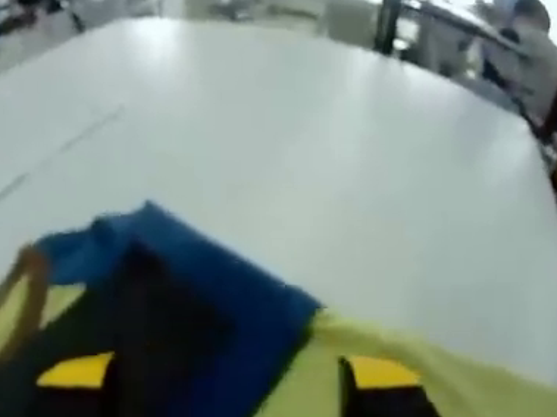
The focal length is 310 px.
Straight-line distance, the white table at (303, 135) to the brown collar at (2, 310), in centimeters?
Around 31.6 cm.
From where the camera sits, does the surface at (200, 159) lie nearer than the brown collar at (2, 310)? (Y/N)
N.
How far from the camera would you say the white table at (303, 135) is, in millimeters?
Somewhere near 321 mm.
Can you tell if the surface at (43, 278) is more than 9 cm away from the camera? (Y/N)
Y.
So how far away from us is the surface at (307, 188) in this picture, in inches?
Around 10.4 in.
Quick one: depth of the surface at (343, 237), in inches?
The surface at (343, 237) sits about 9.1 in away.
